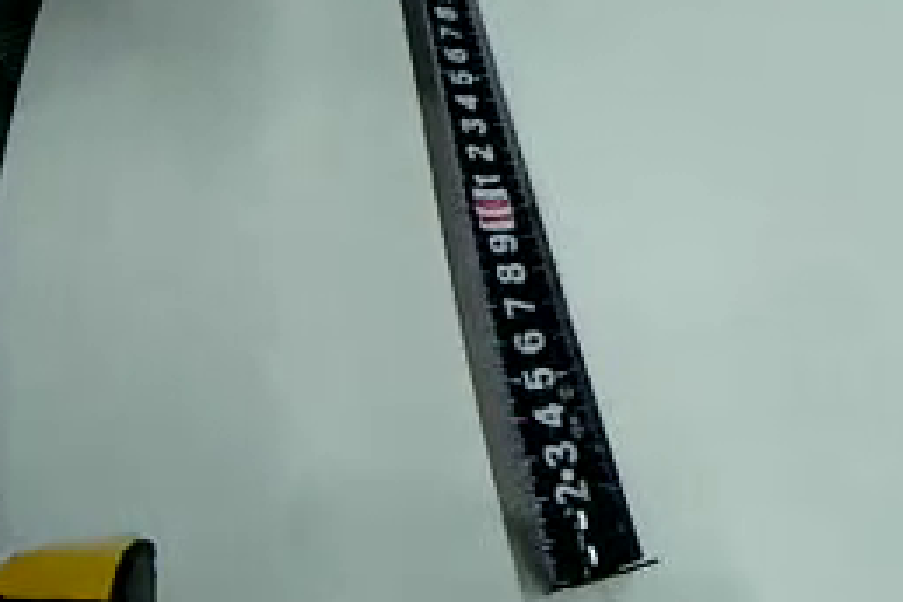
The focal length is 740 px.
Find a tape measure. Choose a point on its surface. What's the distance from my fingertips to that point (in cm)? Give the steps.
Where the fingertips would meet: pixel (557, 544), depth ~ 12.5 cm
Tape measure: pixel (565, 502), depth ~ 16.1 cm
Ahead = object depth - fingertip depth = 16.1 - 12.5 = 3.6 cm
Right of the fingertips ~ 0.3 cm
Down from the fingertips ~ 0.6 cm
Straight-line distance = sqrt(ahead**2 + right**2 + down**2) = sqrt(3.6**2 + 0.3**2 + 0.6**2) = 3.7 cm
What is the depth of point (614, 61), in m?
0.250
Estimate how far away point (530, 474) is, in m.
0.164
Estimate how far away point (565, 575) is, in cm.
15.1
